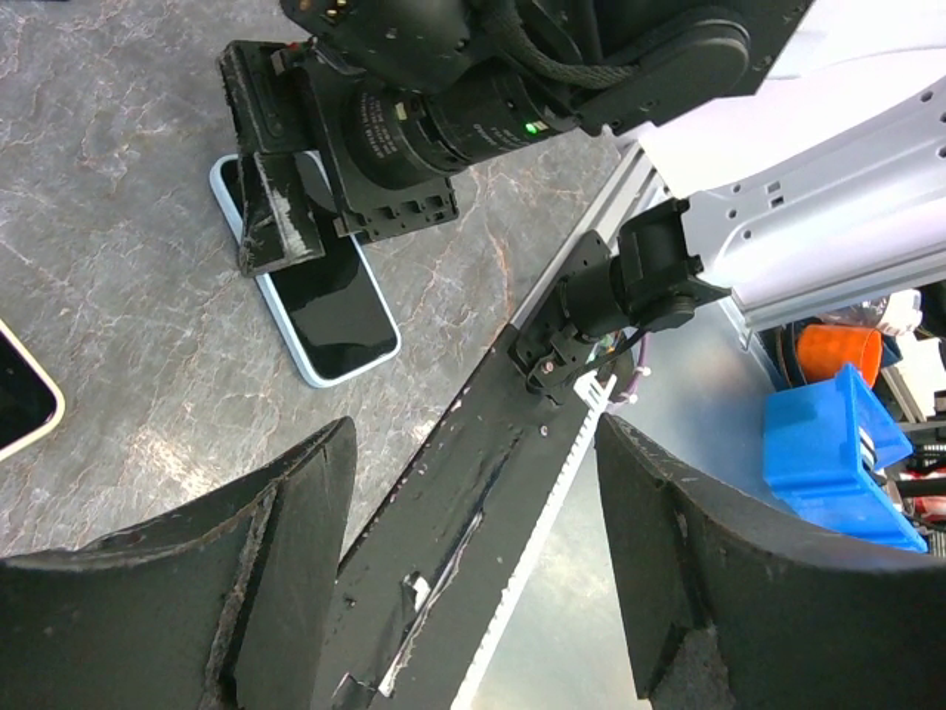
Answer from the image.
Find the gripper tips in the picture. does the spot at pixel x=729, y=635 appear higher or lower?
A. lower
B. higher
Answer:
A. lower
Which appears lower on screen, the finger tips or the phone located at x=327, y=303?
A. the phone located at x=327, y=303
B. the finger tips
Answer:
B. the finger tips
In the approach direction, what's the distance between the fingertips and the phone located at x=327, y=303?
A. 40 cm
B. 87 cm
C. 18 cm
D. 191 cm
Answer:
C. 18 cm
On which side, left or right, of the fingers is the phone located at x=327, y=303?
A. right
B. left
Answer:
B. left
